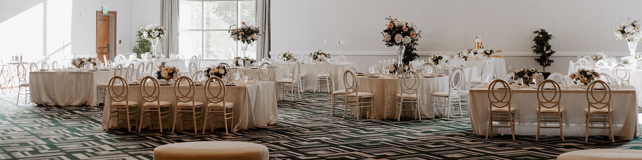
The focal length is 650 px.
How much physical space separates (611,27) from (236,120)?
11.8 meters

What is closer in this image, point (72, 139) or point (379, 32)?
point (72, 139)

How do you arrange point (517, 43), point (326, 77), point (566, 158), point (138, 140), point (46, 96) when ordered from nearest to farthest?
point (566, 158) → point (138, 140) → point (46, 96) → point (326, 77) → point (517, 43)

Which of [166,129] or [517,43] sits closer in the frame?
[166,129]

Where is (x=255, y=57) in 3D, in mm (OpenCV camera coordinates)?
(-1987, -673, 19632)

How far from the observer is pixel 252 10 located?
19.6 meters

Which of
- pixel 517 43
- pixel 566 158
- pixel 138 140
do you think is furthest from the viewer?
pixel 517 43

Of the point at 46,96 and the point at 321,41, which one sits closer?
the point at 46,96

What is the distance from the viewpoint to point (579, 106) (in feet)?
24.5

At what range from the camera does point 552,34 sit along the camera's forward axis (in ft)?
55.2

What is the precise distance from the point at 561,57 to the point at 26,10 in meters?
13.3

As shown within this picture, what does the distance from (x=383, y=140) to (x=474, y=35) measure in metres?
10.6

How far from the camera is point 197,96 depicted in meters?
8.13

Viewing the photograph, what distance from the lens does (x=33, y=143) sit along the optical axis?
7251mm

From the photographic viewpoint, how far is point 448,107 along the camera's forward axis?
9.35 metres

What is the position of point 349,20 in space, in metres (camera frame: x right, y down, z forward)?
(0.79, -1.67, 18.05)

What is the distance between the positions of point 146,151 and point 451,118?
4.73 m

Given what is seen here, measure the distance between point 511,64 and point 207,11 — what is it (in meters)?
9.15

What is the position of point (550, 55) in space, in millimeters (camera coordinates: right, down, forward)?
(5844, -638, 16604)

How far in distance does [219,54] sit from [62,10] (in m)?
5.23

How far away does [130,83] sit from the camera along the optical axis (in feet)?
28.1

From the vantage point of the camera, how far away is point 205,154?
4.41 meters

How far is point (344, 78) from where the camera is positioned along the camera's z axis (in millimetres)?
9477
